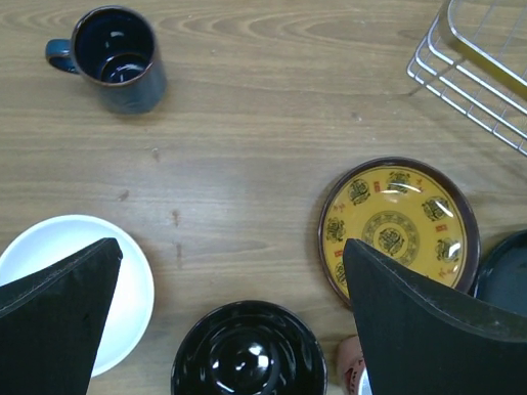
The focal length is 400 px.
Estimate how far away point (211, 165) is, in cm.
36.9
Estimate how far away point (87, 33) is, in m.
0.304
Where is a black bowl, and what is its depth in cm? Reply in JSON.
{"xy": [247, 367], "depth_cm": 32.9}
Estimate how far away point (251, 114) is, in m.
0.380
